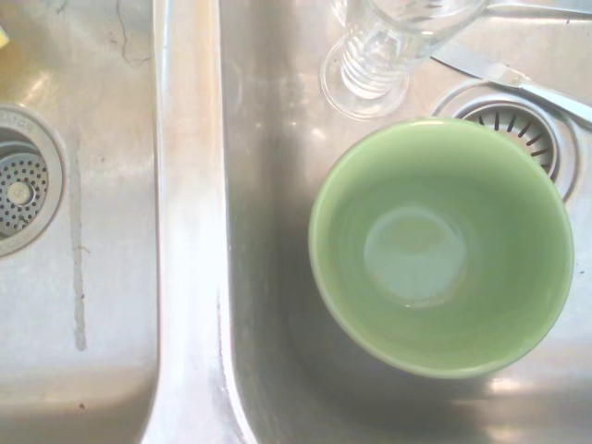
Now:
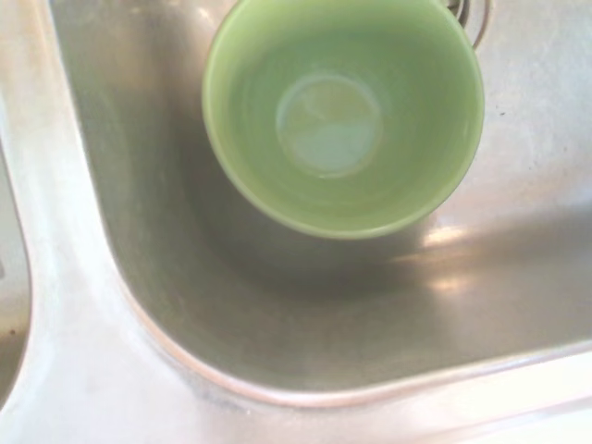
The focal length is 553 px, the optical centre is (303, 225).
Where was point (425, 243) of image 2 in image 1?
[490, 390]
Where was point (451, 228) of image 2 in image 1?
[518, 379]
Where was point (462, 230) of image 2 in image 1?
[531, 381]
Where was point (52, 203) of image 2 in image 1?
[191, 312]
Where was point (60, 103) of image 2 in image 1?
[216, 226]
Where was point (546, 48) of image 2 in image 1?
out of view
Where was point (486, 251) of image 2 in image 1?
[554, 406]
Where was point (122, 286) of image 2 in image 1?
[236, 398]
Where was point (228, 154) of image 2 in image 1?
[325, 275]
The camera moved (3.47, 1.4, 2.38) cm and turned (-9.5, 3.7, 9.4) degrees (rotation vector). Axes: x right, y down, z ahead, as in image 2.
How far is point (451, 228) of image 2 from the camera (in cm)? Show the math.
Match in image 1: (518, 379)
Lens distortion: small
Corrected for the turn = (518, 379) rotated by (9.5, -3.7, -9.4) degrees = (487, 250)
Disparity in x = 487 − 451 = 36 px
Pixels from centre = 487 − 303 = 184 px
Depth = (focal length × move right − pixels from centre × move ahead) / disparity = (553 × 3.47 − 184 × 2.38) / 36 = (1918.91 − 437.92) / 36 = 1480.99 / 36 = 41.1 cm
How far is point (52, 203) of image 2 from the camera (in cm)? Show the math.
Match in image 1: (191, 312)
Lens distortion: small
Corrected for the turn = (191, 312) rotated by (9.5, -3.7, -9.4) degrees = (164, 241)
Disparity in x = 164 − 52 = 112 px
Pixels from centre = 164 − 303 = -139 px
Depth = (focal length × move right − pixels from centre × move ahead) / disparity = (553 × 3.47 − (-139) × 2.38) / 112 = (1918.91 − (-330.82)) / 112 = 2249.73 / 112 = 20.1 cm
